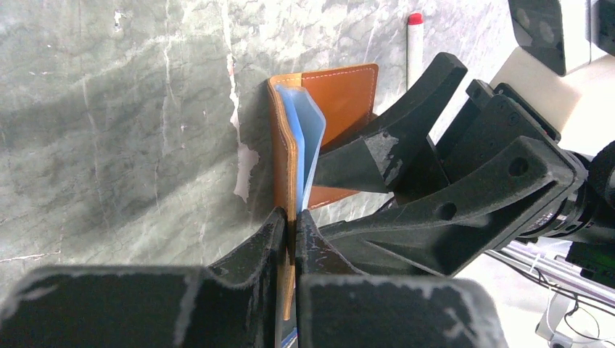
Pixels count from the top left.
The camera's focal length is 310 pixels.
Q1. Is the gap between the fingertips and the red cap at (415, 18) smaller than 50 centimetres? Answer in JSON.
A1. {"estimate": true}

